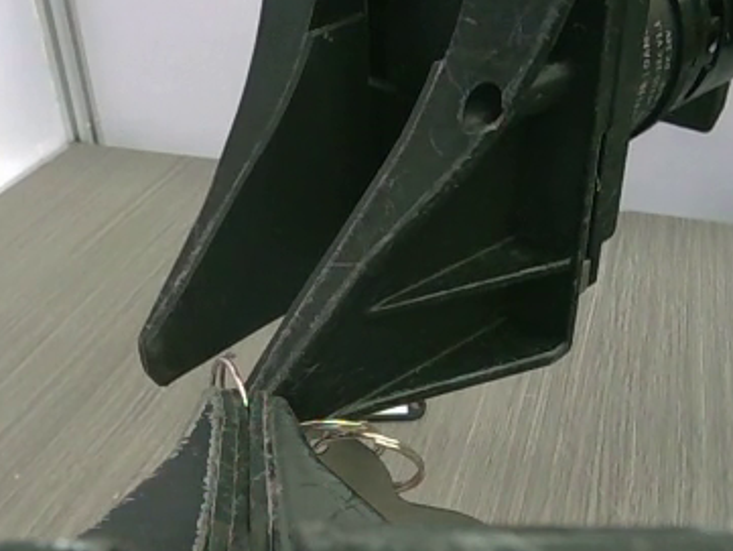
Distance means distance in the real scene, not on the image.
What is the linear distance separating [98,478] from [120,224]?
11.95 inches

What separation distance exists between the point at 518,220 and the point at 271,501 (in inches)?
4.25

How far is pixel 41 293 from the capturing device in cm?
58.9

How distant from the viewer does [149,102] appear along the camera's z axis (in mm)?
837

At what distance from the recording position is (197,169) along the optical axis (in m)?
0.769

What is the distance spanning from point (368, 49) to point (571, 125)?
5.4 cm

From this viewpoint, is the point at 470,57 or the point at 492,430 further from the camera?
the point at 492,430

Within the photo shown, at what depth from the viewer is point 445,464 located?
0.441 meters

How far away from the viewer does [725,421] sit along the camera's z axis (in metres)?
0.471

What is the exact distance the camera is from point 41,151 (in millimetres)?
816

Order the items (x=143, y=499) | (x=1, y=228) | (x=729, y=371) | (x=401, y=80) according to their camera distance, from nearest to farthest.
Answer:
(x=143, y=499) → (x=401, y=80) → (x=729, y=371) → (x=1, y=228)

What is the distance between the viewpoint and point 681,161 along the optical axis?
0.697 m

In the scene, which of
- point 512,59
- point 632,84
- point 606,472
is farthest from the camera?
point 606,472

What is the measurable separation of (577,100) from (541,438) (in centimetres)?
32.7

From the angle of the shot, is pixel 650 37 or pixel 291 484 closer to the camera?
pixel 291 484

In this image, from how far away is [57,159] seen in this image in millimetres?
804

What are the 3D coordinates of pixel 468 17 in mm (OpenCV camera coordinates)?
(19, -48, 155)

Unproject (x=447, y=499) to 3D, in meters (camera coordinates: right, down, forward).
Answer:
(0.042, 0.117, 0.421)

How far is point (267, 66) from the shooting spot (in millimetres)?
189

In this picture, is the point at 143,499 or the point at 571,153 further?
the point at 571,153

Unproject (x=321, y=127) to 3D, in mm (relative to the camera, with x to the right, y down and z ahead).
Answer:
(-11, -35, 190)

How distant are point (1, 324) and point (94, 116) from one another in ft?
1.257

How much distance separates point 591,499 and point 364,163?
0.284 meters
